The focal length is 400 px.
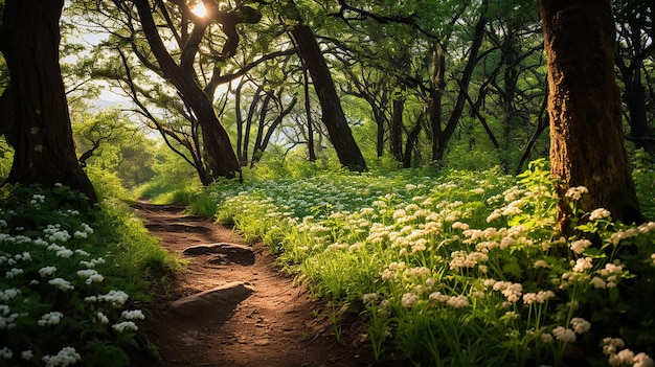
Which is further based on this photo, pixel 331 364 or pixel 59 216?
pixel 59 216

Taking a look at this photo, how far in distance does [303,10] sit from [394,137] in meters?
10.9

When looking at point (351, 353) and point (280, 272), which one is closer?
point (351, 353)

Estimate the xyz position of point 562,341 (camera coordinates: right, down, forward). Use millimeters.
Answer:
(1529, 1029, 2605)

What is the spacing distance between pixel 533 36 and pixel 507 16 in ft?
11.5

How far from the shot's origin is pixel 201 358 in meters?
3.59

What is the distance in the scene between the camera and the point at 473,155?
14.3 m

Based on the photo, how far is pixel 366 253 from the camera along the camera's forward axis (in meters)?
4.55

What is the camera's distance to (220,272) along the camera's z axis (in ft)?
20.0

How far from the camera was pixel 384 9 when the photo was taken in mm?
10500

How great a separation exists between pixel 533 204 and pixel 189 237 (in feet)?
21.0

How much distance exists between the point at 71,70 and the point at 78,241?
15355 mm

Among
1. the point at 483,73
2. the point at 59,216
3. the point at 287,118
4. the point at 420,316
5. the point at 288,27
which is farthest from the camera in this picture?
the point at 287,118

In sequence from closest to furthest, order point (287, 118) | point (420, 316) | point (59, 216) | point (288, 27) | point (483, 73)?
point (420, 316) → point (59, 216) → point (288, 27) → point (483, 73) → point (287, 118)

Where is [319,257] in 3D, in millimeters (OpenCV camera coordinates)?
(-99, 941, 5066)

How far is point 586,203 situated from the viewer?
10.9ft

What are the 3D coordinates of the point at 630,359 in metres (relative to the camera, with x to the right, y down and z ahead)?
(1.58, 0.92, 2.09)

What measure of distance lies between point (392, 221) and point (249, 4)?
24.8 feet

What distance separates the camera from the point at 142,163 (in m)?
48.9

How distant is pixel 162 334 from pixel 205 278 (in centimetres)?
190

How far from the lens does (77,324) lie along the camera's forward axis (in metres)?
2.82

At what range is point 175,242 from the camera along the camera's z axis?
767cm

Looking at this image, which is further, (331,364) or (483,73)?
(483,73)
